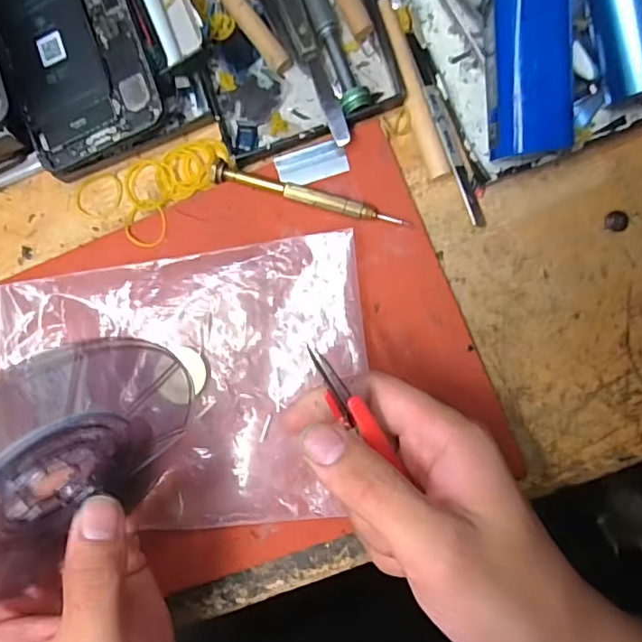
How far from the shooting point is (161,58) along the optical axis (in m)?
0.291

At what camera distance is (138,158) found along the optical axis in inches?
12.40

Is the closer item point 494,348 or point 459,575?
point 459,575

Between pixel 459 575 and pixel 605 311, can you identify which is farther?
pixel 605 311

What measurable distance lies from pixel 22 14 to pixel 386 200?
21.8 cm

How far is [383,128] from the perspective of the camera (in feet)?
1.026

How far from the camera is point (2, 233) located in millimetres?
313

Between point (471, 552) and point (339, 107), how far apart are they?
0.222m

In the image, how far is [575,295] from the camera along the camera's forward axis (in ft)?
1.000

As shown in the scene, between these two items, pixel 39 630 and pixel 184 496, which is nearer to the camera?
pixel 39 630

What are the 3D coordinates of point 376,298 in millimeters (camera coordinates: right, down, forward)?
(29, -11, 302)

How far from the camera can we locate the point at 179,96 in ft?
1.009

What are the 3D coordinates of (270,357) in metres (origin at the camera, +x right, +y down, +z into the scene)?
(-0.028, 0.020, 0.296)

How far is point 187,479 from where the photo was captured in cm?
28.8

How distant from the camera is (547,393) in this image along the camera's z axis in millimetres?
301

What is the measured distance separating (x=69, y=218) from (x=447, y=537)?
0.868 ft

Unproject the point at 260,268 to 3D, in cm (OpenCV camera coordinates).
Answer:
(-3.3, -2.8, 29.5)

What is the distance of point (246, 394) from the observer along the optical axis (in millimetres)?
295

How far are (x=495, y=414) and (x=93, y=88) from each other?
0.272 m

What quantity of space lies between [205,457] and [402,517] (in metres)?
0.134

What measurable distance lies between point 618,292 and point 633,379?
1.78 inches
